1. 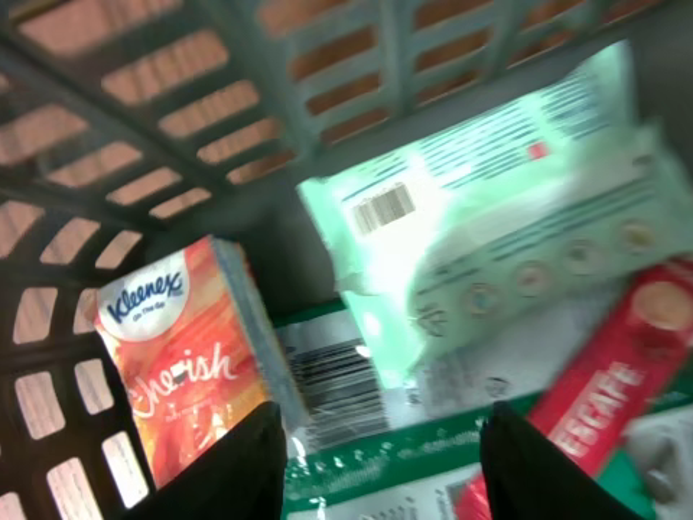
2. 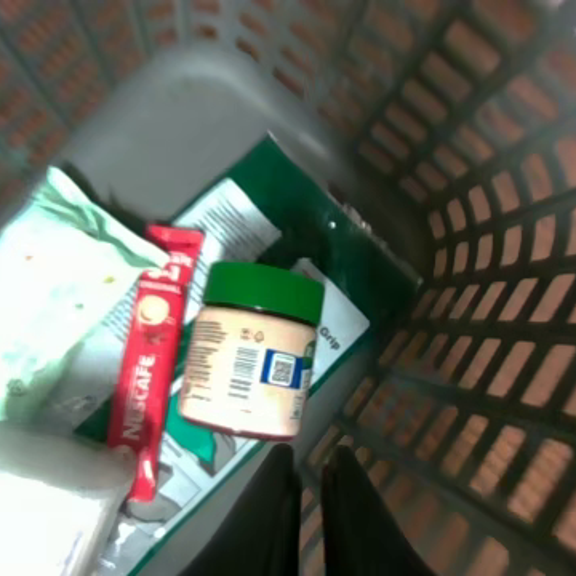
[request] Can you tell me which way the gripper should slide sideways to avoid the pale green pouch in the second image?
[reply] right
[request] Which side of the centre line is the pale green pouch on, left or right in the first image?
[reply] right
